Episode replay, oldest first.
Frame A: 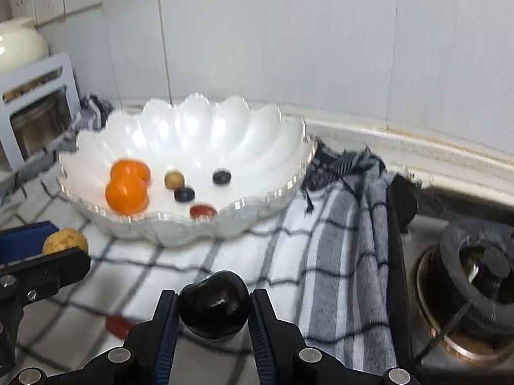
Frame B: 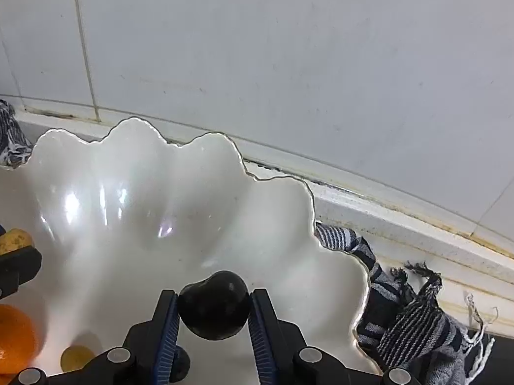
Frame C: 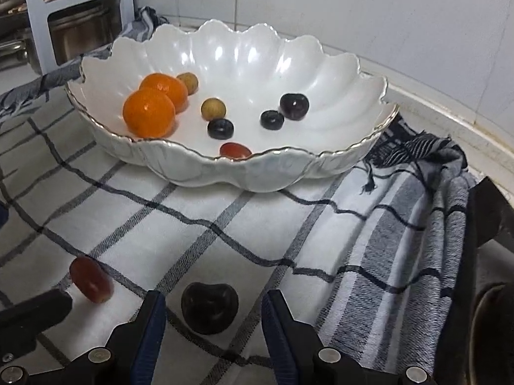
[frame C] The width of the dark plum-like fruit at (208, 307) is 2.9 cm.
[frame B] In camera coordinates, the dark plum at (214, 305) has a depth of 11.0 cm.
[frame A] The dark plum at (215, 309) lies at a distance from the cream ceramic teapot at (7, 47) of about 50.7 cm.
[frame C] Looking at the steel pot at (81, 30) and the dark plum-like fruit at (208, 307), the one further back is the steel pot.
